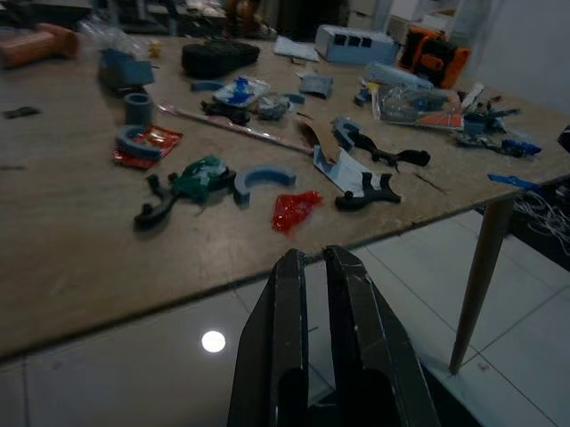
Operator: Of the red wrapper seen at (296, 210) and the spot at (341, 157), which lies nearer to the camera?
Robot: the red wrapper seen at (296, 210)
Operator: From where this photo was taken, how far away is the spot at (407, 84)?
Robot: 68.8 centimetres
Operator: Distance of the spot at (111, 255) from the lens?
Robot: 27.0 centimetres
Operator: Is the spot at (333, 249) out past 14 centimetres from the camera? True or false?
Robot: false
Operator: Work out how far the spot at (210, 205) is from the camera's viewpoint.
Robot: 34.2 centimetres
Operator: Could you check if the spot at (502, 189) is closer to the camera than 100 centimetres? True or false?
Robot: true
